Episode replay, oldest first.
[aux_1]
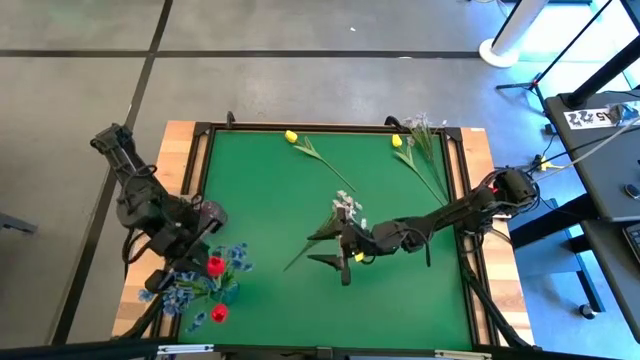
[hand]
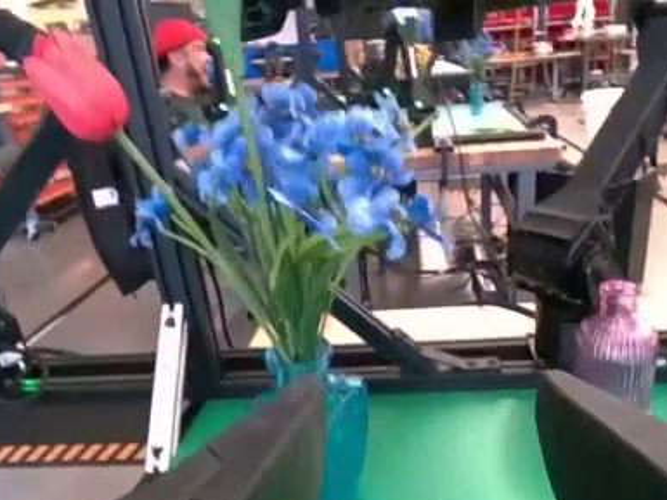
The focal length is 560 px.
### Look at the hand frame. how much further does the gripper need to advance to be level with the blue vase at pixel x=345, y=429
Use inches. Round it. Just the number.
9

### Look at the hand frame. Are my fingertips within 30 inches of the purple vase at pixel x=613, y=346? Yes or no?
Yes

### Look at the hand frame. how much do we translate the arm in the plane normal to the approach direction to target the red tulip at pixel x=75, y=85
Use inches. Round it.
6 to the left, 2 up

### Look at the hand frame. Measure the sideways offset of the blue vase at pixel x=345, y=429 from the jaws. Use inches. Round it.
1 to the left

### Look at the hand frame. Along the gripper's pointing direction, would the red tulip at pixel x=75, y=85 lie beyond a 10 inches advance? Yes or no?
No

